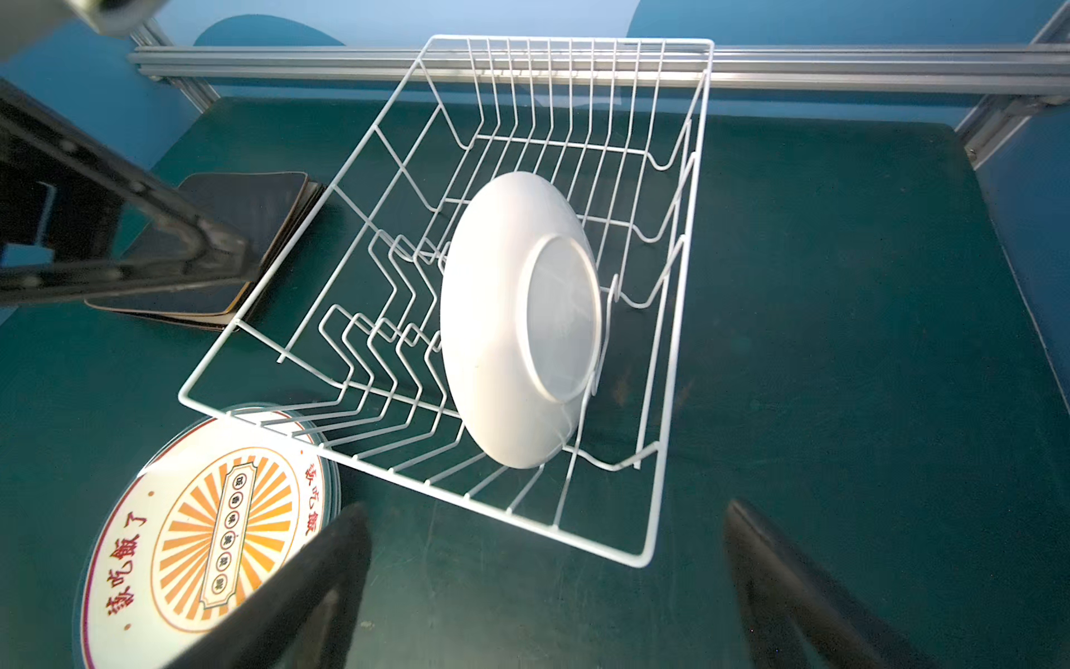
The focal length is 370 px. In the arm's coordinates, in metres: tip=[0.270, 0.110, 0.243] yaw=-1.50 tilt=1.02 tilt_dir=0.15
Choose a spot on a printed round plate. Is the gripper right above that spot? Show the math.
Printed round plate: pixel (228, 503)
Spot straight below the gripper: (573, 540)
Gap right in the image ~ -0.303 m
Gap up in the image ~ 0.030 m
Image right, in the arm's axes = (cos(yaw), sin(yaw)) = (cos(-1.50), sin(-1.50)) = (0.071, -0.997)
Image up, in the arm's axes = (-sin(yaw), cos(yaw)) = (0.997, 0.071)
Move = gap right * image right + gap up * image up = -0.303 * (0.071, -0.997) + 0.030 * (0.997, 0.071) = (0.008, 0.304) m
Target = tip + move = (0.270, 0.110) + (0.008, 0.304) = (0.278, 0.414) m
Length of the move = sqrt(0.008**2 + 0.304**2) = 0.304 m
Lined up (within 0.02 m)? 0.304 >= 0.02, so no
